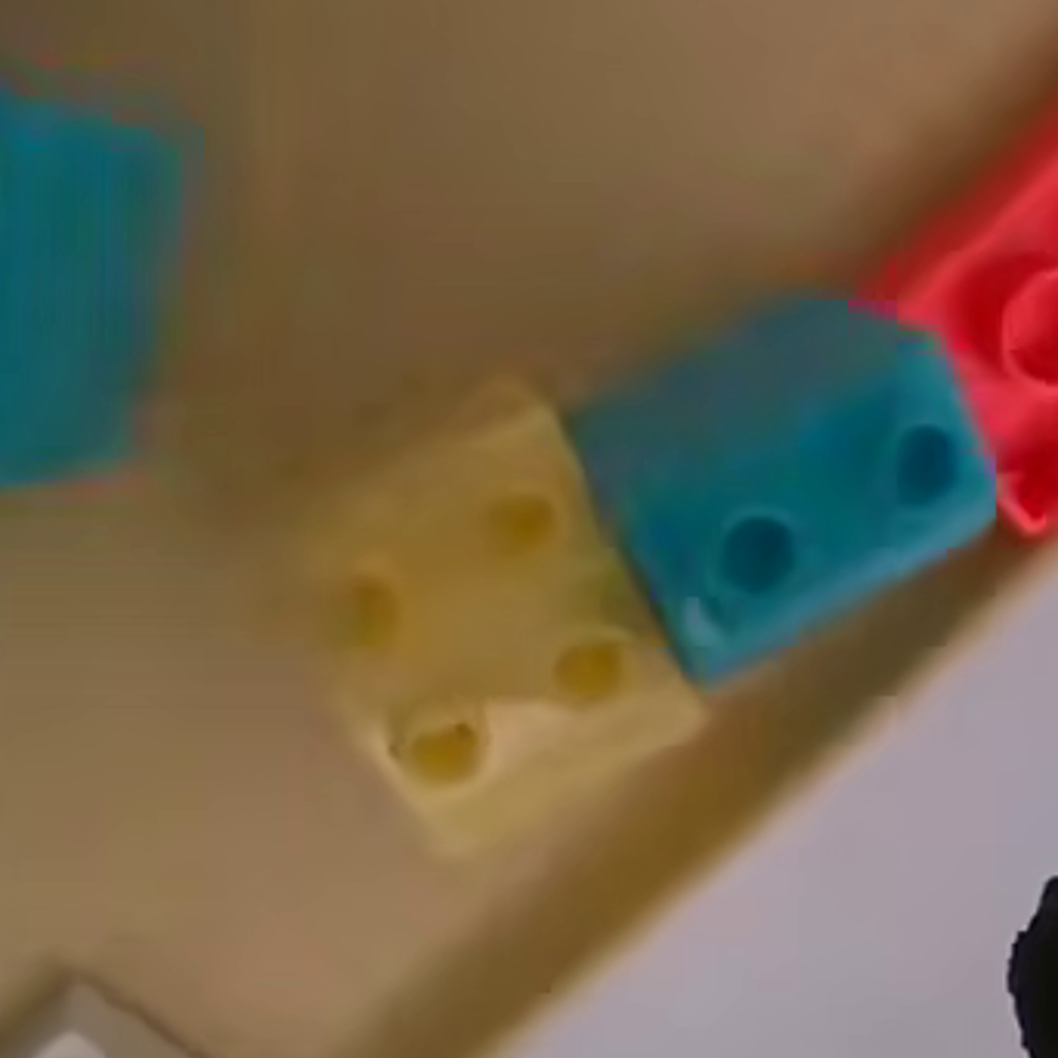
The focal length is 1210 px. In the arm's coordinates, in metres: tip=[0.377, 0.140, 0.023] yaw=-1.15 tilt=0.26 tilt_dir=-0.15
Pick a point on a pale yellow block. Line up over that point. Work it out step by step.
Pale yellow block: at (502, 666)
Going straight down, the gripper lands at: (396, 791)
Gap right in the picture ≈ 0.010 m
Gap up in the picture ≈ 0.013 m
Picture right, in the arm's axes = (cos(yaw), sin(yaw)) = (cos(-1.15), sin(-1.15)) = (0.408, -0.913)
Picture up, in the arm's axes = (-sin(yaw), cos(yaw)) = (0.913, 0.408)
Move = gap right * picture right + gap up * picture up = 0.010 * (0.408, -0.913) + 0.013 * (0.913, 0.408) = (0.016, -0.004) m
Target = tip + move = (0.377, 0.140) + (0.016, -0.004) = (0.393, 0.136) m
Length of the move = sqrt(0.016^2 + (-0.004)^2) = 0.016 m
Lined up to begin with (within 0.02 m)? 0.016 < 0.02, so yes
